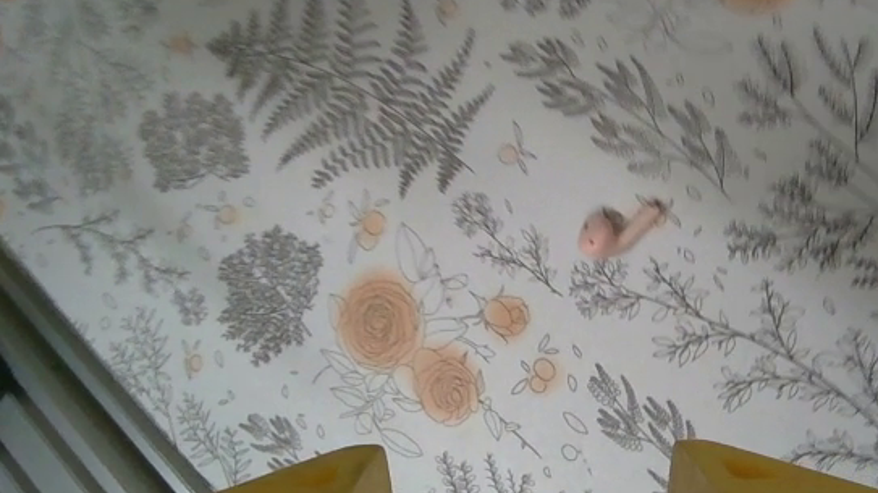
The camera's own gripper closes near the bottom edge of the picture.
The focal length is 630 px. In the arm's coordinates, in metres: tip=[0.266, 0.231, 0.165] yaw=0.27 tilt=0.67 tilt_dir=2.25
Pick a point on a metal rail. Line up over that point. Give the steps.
Metal rail: at (65, 377)
Where the gripper would land: (647, 391)
Offset right in the image ≈ -0.301 m
Offset up in the image ≈ 0.002 m
Image right, in the arm's axes = (cos(yaw), sin(yaw)) = (cos(0.27), sin(0.27)) = (0.964, 0.267)
Image up, in the arm's axes = (-sin(yaw), cos(yaw)) = (-0.267, 0.964)
Move = offset right × image right + offset up × image up = -0.301 × (0.964, 0.267) + 0.002 × (-0.267, 0.964) = (-0.291, -0.078) m
New position = tip + move = (0.266, 0.231) + (-0.291, -0.078) = (-0.025, 0.153) m
Distance to move = √((-0.291)² + (-0.078)²) = 0.301 m
Already lined up (within 0.02 m)? 0.301 ≥ 0.02, so no
